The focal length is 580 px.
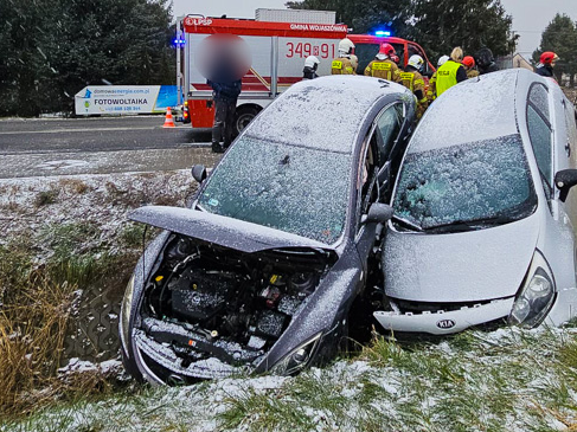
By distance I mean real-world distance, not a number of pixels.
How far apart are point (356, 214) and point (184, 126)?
32.1 feet

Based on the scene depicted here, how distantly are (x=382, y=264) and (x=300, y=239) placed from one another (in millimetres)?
887

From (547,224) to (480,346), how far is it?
49.1 inches

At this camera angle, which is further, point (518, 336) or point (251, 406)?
point (518, 336)

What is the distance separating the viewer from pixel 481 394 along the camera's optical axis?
9.41 feet

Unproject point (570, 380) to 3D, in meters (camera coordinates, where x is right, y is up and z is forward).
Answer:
(1.46, -0.85, 2.94)

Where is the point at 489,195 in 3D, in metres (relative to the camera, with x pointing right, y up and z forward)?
(1.60, 0.16, 4.52)

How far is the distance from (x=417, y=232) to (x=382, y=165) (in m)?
1.25

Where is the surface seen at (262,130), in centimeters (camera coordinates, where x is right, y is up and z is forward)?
(-24, 79, 535)

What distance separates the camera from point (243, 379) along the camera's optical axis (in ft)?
11.1

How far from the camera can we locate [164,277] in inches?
176

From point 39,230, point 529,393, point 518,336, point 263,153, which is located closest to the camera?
point 529,393

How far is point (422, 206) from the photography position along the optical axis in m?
4.71

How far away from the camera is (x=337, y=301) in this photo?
12.4 feet

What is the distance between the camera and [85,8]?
20.0 meters

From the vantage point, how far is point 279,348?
142 inches

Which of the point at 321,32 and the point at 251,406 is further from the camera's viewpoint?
the point at 321,32

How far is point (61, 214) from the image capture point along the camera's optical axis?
22.6ft

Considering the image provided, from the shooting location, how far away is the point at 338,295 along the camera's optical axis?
150 inches

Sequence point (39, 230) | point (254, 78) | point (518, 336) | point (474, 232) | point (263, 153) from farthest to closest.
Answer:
1. point (254, 78)
2. point (39, 230)
3. point (263, 153)
4. point (474, 232)
5. point (518, 336)

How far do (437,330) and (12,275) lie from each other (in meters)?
4.52

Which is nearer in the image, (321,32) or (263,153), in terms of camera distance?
(263,153)

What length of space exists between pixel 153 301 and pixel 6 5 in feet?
65.5
